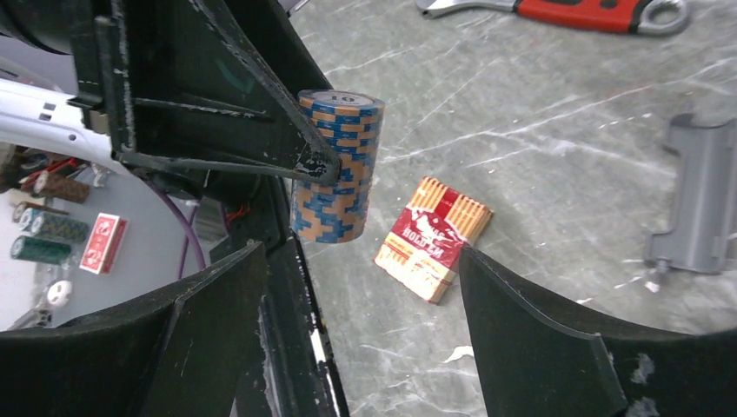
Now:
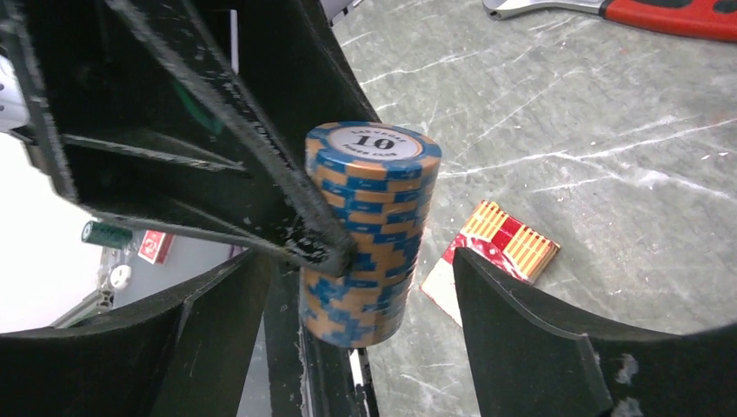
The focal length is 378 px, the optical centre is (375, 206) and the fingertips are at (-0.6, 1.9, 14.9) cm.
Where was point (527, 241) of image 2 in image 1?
[464, 208]
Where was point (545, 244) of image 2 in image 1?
[480, 209]
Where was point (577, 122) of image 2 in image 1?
[501, 104]
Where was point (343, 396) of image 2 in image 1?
[306, 374]
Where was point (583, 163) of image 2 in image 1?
[508, 139]
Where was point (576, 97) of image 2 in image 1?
[499, 83]
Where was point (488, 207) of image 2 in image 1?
[429, 182]
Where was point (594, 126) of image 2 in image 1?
[515, 106]
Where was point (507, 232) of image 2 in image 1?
[447, 202]
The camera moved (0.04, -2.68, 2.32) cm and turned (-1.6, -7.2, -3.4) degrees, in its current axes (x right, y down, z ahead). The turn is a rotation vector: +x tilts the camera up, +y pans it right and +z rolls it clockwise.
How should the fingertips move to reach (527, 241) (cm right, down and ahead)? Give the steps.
Same point in image 1: (464, 208)
Lens distortion: small
Without the rotation = (464, 208) rotated by (1.6, 7.2, 3.4) degrees = (516, 204)
Disparity in y = 204 − 241 = -37 px
Pixels from centre = 204 − 206 = -2 px
Depth = (focal length × move down − pixels from centre × move ahead) / disparity = (378 × (-2.68) − (-2) × 2.32) / (-37) = (-1013.04 − (-4.64)) / (-37) = -1008.4 / (-37) = 27.3 cm
Right of the camera = (x − centre x) × depth / focal length = (527 − 375) × 27.3 / 378 = 11.0 cm
Down from the camera = (y − centre y) × depth / focal length = (241 − 206) × 27.3 / 378 = 2.5 cm
From the fingertips = (right, down, depth) − fingertips = (11.0, 2.5, 27.3) − (-0.6, 1.9, 14.9) = (11.6, 0.6, 12.4) cm
Is that point where the fingertips would close? no
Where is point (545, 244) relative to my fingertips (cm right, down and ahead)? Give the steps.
Same point in image 1: (480, 209)
Lens distortion: small
Without the rotation = (480, 209) rotated by (1.6, 7.2, 3.4) degrees = (533, 206)
Disparity in y = 206 − 244 = -38 px
Pixels from centre = 206 − 206 = 0 px
Depth = (focal length × move down − pixels from centre × move ahead) / disparity = (378 × (-2.68) − 0 × 2.32) / (-38) = (-1013.04 − 0) / (-38) = -1013.04 / (-38) = 26.7 cm
Right of the camera = (x − centre x) × depth / focal length = (545 − 375) × 26.7 / 378 = 12.0 cm
Down from the camera = (y − centre y) × depth / focal length = (244 − 206) × 26.7 / 378 = 2.7 cm
From the fingertips = (right, down, depth) − fingertips = (12.0, 2.7, 26.7) − (-0.6, 1.9, 14.9) = (12.6, 0.8, 11.8) cm
Is that point where the fingertips would close? no
